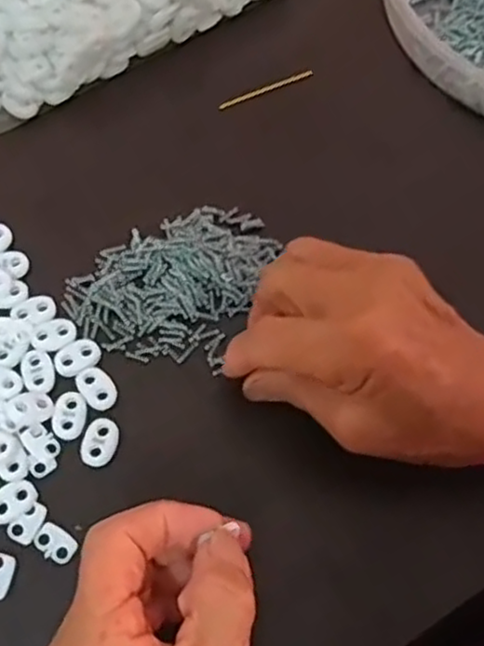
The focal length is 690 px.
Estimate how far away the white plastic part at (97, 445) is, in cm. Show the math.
Edges: (99, 418), (98, 467)
Actual size ≈ 2.3 cm
Apparent size = √((99 - 98)² + (467 - 418)²) = 49 px
Distance from the camera = focal length × actual size / apparent size = 690 × 2.3 / 49 = 32.4 cm
